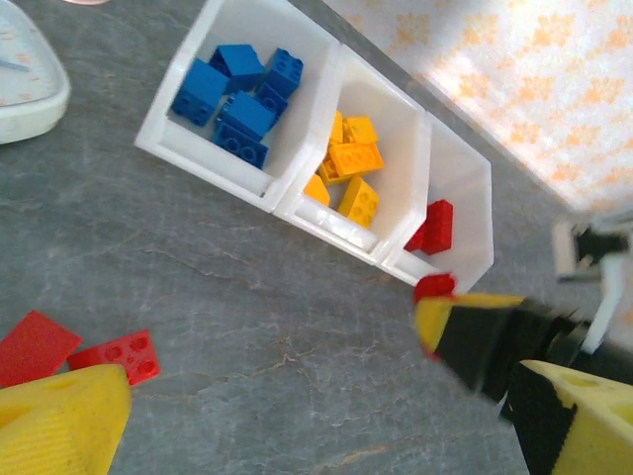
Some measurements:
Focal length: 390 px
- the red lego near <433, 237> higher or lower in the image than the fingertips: higher
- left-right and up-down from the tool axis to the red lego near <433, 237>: 13.9 centimetres to the right, 12.9 centimetres down
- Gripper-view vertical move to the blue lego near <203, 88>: up
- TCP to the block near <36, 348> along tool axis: 9.5 centimetres
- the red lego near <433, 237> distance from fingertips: 39.9 centimetres
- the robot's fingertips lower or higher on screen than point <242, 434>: higher
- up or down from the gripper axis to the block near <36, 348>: down
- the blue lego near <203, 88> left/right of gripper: left
